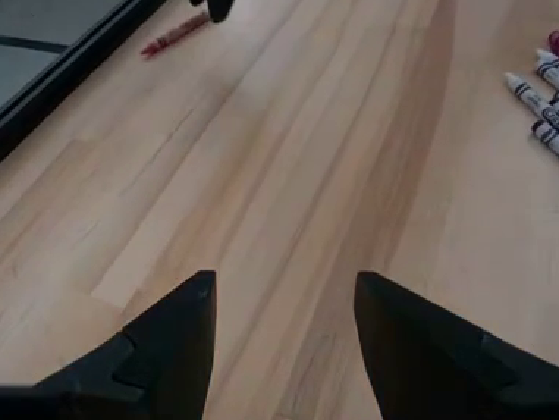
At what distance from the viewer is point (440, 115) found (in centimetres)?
31.1

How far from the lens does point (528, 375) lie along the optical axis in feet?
0.209

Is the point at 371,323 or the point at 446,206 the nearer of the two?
the point at 371,323

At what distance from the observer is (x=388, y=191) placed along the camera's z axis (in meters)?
0.273

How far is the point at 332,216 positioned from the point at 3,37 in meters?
2.446

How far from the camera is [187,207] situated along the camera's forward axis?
0.910 feet

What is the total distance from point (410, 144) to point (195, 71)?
0.177 meters

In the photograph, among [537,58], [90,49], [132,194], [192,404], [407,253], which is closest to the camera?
[192,404]

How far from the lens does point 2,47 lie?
210.3 cm

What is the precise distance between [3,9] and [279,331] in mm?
2781

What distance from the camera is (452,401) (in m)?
0.069

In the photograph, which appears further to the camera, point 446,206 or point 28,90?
point 28,90

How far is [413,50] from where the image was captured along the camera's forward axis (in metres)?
0.360

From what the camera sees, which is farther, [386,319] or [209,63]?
[209,63]

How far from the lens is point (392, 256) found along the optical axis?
24.5cm

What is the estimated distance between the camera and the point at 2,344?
22.8cm

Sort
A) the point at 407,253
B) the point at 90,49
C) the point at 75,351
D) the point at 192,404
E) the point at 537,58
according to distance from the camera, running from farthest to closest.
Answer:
the point at 90,49, the point at 537,58, the point at 407,253, the point at 75,351, the point at 192,404

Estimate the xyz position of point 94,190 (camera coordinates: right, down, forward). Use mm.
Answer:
(-117, -13, 294)

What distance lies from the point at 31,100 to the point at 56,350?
0.197 metres

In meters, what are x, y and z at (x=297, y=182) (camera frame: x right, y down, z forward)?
(0.010, -0.016, 0.283)

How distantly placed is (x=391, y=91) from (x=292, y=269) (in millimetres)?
156

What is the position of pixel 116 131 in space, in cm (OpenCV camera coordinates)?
(-11.6, -5.6, 33.0)

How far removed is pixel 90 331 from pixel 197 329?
0.176 m
